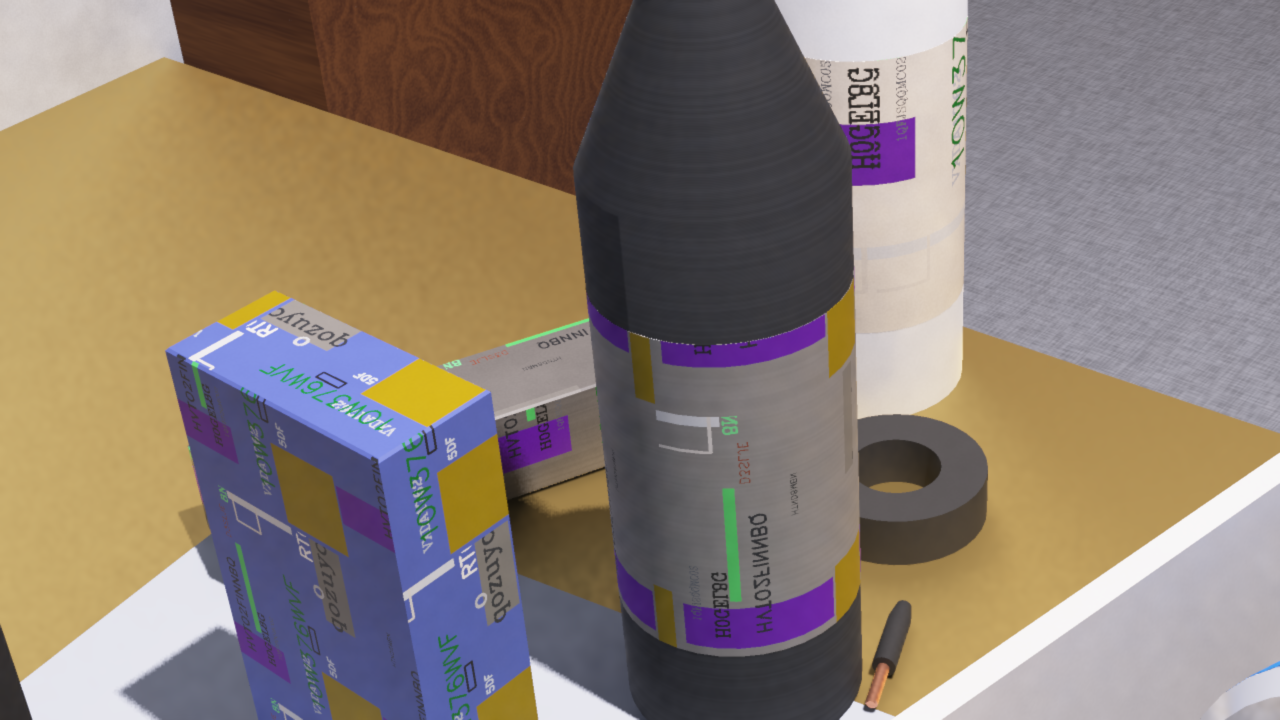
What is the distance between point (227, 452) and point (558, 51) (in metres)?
1.582

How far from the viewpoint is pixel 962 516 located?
66.1cm

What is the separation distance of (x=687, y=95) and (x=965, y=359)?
12.33 inches

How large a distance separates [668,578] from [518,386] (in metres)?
0.163

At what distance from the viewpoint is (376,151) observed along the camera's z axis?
0.970 metres

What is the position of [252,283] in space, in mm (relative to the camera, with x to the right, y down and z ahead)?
(-175, -35, 866)

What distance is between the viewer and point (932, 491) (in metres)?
0.666

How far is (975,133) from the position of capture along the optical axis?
238.8 cm

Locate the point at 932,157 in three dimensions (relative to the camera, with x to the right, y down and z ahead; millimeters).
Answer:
(104, -72, 685)

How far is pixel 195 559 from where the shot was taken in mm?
696

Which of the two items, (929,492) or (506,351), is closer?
(929,492)

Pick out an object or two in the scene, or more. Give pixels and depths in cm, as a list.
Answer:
- plug (889, 649): 61.5 cm

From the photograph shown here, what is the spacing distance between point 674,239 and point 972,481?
0.713ft

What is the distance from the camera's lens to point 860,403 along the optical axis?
2.408ft

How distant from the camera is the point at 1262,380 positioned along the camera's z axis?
1891mm

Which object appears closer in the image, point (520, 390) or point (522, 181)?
point (520, 390)

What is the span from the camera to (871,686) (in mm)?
605

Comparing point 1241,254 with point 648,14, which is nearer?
point 648,14
